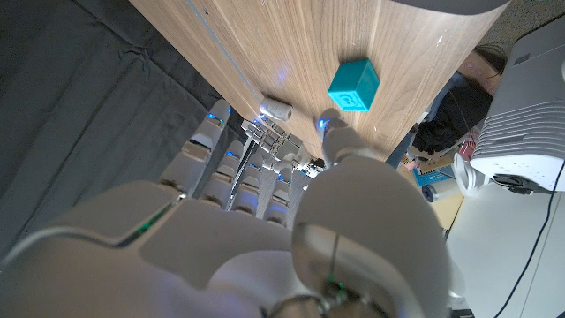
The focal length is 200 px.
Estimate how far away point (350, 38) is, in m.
0.29
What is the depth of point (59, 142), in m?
0.60
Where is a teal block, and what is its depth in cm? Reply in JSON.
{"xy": [355, 85], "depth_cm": 30.8}
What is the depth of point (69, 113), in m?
0.59
